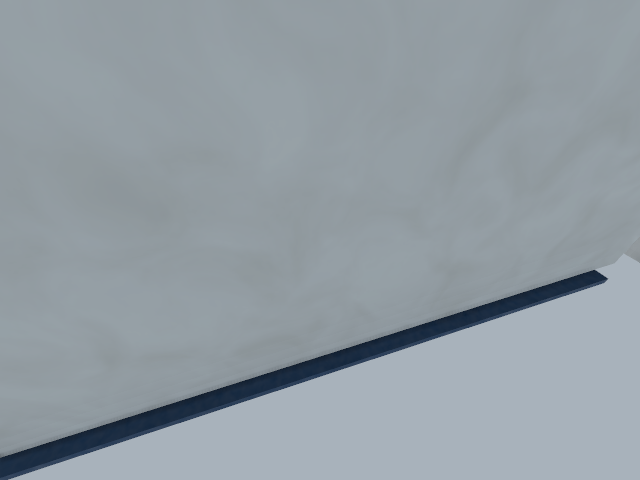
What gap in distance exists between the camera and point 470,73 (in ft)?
2.677

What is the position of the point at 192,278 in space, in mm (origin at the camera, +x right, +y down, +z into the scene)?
(-491, 148, 1011)

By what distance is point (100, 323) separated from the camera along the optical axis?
3.356ft

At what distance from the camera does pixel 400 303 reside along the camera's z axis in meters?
1.563

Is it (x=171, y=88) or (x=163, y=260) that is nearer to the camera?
(x=171, y=88)

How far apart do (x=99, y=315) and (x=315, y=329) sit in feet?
3.181

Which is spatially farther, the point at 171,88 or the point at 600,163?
the point at 600,163

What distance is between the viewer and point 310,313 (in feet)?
4.498

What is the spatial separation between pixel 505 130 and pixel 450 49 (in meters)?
0.421

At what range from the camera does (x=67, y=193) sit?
2.336 feet

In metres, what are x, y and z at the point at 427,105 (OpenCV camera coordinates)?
(0.345, -0.431, 0.842)

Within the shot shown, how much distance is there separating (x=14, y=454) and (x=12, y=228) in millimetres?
1572

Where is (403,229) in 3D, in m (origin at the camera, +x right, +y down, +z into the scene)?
(0.372, -0.047, 1.171)

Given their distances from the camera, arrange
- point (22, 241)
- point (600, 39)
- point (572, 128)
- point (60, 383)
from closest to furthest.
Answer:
point (22, 241)
point (600, 39)
point (572, 128)
point (60, 383)

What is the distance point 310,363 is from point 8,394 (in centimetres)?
138.9

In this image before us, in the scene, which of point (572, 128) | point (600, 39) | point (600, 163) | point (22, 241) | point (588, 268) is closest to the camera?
point (22, 241)

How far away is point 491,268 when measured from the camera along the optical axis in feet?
5.267

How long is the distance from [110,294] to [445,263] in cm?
152.3

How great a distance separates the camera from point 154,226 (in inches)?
33.02

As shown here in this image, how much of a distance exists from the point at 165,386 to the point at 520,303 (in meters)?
2.347

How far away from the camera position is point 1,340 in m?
0.945

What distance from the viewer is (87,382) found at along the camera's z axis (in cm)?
121.8

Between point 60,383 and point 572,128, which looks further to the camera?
point 60,383
